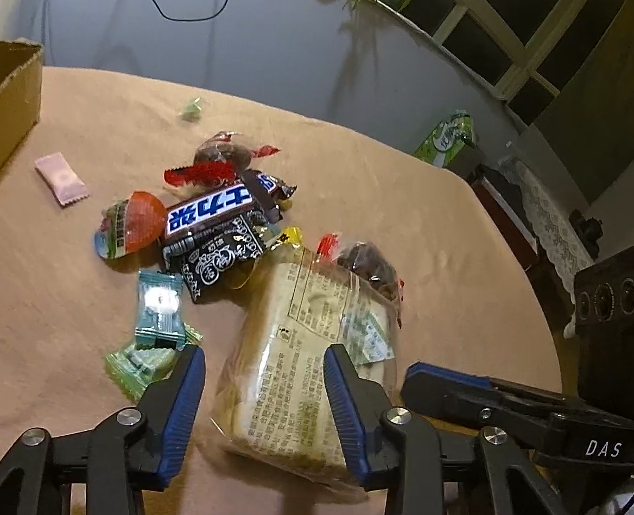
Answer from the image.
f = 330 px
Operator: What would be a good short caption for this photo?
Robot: Robot gripper over wrapped snacks
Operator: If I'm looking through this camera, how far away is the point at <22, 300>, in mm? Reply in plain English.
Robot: Roughly 114 millimeters.
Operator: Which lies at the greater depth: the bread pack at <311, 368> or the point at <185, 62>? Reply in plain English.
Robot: Probably the point at <185, 62>.
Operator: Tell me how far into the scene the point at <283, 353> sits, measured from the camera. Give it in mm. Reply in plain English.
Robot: Its depth is about 138 millimeters.
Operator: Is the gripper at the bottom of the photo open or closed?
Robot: The gripper is open.
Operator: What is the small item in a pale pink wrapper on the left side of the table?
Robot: A wrapped candy
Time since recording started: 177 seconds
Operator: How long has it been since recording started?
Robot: It has been 177 seconds since recording started.
